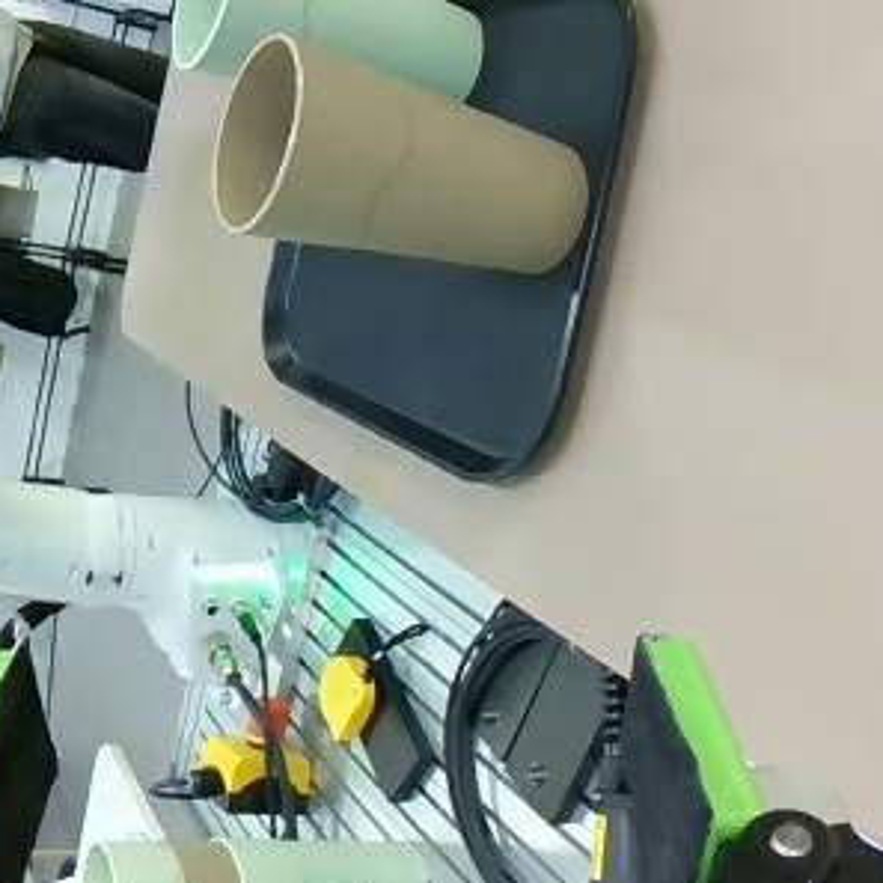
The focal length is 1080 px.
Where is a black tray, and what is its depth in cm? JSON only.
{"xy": [444, 355], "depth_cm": 58.5}
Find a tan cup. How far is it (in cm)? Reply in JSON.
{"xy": [346, 156], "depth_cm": 42.3}
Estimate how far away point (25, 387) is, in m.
4.430
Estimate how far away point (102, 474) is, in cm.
404.1
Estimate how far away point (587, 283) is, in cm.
47.4
